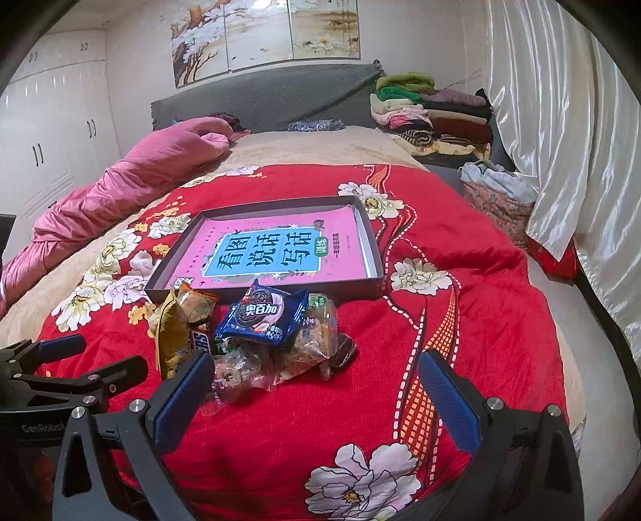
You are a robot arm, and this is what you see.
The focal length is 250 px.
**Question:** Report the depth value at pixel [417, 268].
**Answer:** The depth is 33.0 centimeters.

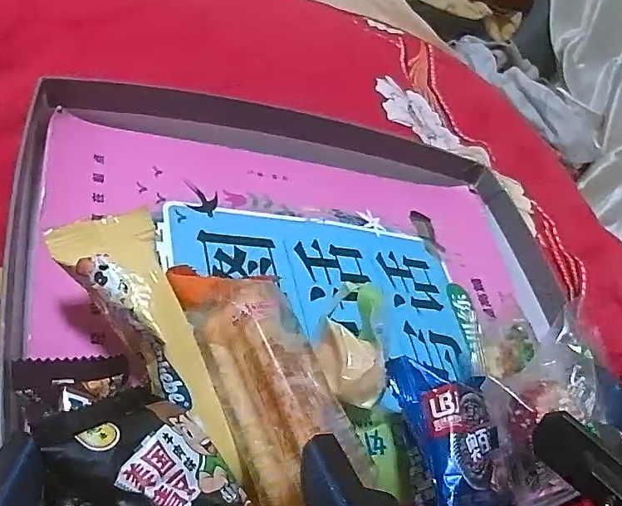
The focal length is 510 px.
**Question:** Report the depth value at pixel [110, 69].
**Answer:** The depth is 29.5 centimeters.

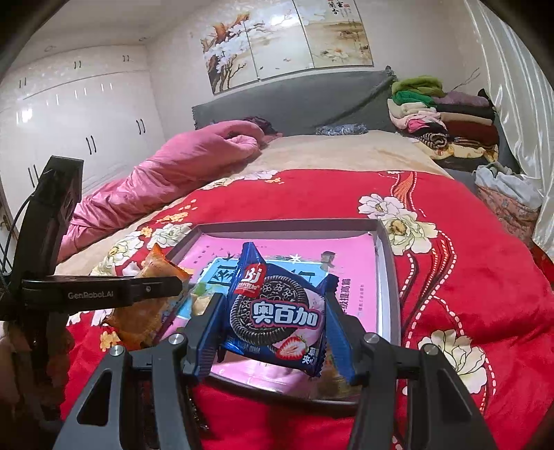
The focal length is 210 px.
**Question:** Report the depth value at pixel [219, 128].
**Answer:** The depth is 105.4 centimeters.

